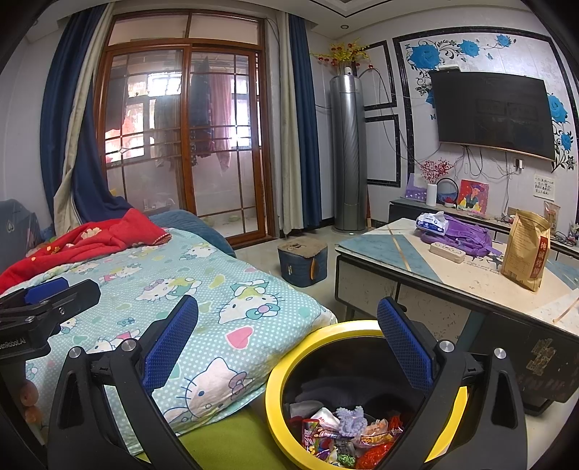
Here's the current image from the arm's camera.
The straight-line distance between the surface at x=258, y=424 and the yellow-rimmed bin seen at x=278, y=375 is 0.08 metres.
The direct distance between the surface at x=288, y=243 and the surface at x=468, y=159 works out to 1.81 metres.
From the viewpoint of this photo, the yellow-rimmed bin seen at x=278, y=375 is 0.25 metres away.
Along the camera's viewing axis, the surface at x=258, y=424 is 0.22 metres out.
Between the surface at x=468, y=159 and the surface at x=229, y=309, the one that lies farther from the camera is the surface at x=468, y=159.
Between the surface at x=288, y=243 and the surface at x=308, y=84, the lens is nearest to the surface at x=288, y=243.
From where the picture was taken, the surface at x=386, y=65 is about 1.77 metres away.
